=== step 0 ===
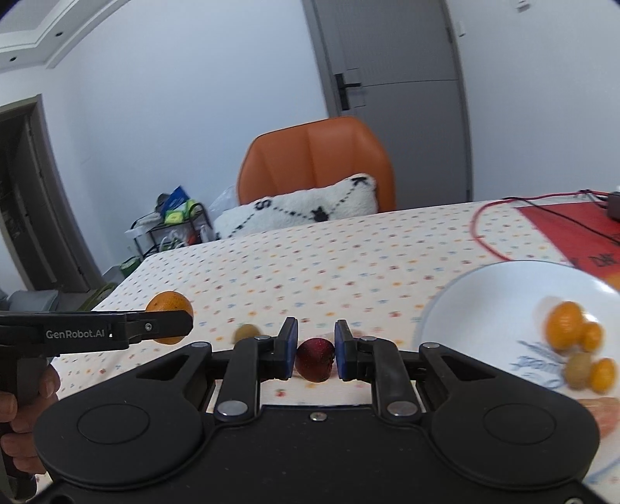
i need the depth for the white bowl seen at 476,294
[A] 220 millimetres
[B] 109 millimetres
A

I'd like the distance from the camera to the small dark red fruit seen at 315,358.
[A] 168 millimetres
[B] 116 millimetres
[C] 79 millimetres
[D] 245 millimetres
B

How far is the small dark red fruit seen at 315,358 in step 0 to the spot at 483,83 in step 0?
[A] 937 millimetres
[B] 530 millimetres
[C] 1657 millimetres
C

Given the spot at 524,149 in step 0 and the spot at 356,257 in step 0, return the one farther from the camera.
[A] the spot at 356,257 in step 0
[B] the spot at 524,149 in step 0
B

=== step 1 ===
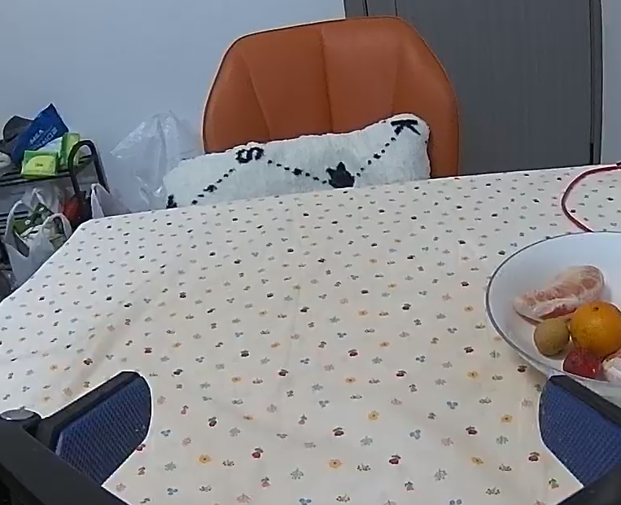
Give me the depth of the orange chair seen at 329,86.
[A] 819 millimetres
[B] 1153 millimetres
B

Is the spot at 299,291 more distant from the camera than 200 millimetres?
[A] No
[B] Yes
B

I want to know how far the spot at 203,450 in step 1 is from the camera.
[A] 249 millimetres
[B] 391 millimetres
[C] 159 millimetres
B

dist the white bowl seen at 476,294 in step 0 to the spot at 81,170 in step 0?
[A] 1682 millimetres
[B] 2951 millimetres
B

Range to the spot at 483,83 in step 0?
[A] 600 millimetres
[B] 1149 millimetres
B

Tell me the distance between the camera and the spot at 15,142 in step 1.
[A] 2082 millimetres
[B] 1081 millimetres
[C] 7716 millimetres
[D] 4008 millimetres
A

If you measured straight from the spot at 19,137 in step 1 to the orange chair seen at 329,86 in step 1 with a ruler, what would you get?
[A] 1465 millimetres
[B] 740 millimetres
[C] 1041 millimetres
A

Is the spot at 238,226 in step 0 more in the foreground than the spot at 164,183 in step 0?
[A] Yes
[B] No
A

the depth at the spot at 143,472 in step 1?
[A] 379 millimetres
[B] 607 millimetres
A

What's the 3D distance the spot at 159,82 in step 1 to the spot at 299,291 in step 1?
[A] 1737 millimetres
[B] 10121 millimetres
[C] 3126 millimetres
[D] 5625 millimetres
A

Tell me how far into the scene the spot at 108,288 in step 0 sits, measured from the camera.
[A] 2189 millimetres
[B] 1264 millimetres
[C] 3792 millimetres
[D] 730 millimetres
A

